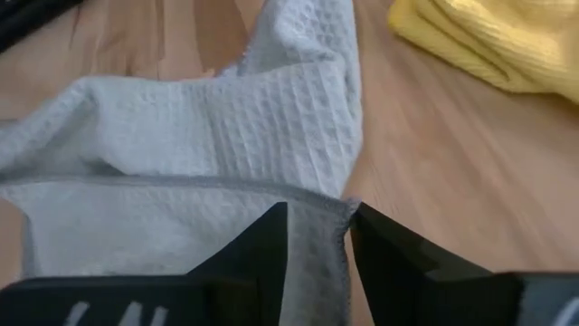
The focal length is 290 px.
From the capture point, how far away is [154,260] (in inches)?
5.75

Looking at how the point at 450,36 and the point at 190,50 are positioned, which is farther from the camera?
the point at 190,50

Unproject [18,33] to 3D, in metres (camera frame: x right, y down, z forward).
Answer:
(-0.345, -0.163, 0.365)

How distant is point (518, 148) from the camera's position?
119 millimetres

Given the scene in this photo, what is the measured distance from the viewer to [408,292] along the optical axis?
0.207 feet

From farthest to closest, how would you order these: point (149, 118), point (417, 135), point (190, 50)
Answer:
point (190, 50), point (149, 118), point (417, 135)

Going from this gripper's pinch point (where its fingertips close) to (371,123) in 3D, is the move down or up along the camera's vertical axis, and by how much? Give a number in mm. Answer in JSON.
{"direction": "up", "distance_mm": 39}

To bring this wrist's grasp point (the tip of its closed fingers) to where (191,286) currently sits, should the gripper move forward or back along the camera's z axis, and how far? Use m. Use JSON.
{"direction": "back", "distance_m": 0.074}

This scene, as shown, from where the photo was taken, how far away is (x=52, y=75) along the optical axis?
0.302 meters

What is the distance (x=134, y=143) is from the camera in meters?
0.157

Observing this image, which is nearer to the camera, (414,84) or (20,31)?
(414,84)

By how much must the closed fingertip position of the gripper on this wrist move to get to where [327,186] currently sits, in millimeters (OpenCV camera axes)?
(3, -9, 13)

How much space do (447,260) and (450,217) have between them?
6.4cm

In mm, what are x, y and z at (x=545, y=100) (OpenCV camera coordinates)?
(105, -27, 121)

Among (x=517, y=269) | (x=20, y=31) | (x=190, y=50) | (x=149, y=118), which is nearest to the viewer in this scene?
(x=517, y=269)

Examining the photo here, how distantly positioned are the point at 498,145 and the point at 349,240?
0.242 feet

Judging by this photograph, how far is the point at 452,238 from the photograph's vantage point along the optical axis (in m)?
0.115

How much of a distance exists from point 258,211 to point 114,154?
0.088m

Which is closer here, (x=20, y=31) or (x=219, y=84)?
(x=219, y=84)

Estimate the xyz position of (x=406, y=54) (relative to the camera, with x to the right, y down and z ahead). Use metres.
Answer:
(0.059, -0.058, 0.155)

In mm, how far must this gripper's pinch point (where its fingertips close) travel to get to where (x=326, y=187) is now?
16

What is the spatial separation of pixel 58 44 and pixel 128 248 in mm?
307

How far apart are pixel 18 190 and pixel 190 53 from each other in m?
0.141

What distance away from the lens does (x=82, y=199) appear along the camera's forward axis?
165 millimetres

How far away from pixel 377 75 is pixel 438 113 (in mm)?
38

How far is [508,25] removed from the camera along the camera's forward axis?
0.385 ft

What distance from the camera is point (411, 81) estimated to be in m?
0.148
